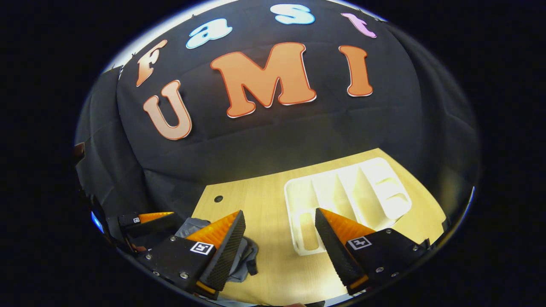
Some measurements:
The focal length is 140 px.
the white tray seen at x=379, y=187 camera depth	29.4 cm.
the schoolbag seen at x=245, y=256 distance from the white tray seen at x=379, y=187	45.6 cm.
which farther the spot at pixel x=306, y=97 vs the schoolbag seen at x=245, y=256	The spot at pixel x=306, y=97.
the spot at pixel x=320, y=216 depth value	13.6 cm.
